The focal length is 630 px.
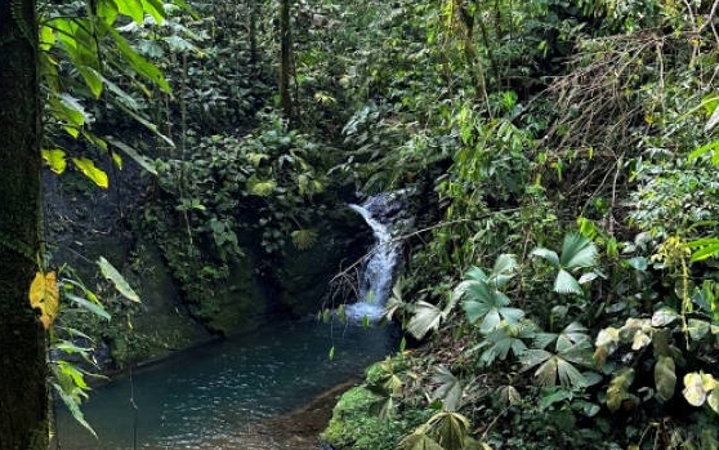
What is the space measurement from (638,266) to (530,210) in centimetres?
92

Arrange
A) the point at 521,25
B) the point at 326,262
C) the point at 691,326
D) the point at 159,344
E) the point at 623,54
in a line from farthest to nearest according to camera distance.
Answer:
the point at 326,262 → the point at 159,344 → the point at 521,25 → the point at 623,54 → the point at 691,326

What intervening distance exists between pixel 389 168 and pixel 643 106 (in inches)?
137

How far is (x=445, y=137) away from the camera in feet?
21.4

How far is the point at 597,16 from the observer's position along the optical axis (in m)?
6.35

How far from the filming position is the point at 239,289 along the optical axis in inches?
368

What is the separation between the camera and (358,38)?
10860 millimetres

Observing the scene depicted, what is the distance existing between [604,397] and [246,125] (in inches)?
305

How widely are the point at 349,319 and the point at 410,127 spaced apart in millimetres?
3426

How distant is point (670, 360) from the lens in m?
4.10

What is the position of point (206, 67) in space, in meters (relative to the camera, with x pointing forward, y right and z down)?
(10.89, -2.69, -2.77)

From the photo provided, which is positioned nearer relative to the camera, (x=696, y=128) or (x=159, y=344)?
(x=696, y=128)

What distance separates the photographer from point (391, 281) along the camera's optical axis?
949 centimetres

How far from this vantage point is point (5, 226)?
133 centimetres

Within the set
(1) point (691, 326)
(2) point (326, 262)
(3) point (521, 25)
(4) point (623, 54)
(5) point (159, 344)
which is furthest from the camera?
(2) point (326, 262)

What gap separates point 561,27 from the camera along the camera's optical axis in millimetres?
6620

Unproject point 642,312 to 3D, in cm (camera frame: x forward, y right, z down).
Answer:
(460, 196, 61)

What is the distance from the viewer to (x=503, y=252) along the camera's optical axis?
518 centimetres

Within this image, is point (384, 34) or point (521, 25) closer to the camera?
point (521, 25)

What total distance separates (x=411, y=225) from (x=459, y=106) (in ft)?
8.39

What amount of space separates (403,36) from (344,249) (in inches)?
135

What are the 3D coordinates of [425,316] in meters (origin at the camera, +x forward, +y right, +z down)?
(4.36, 0.44, 0.62)

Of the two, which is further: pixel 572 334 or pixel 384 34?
pixel 384 34
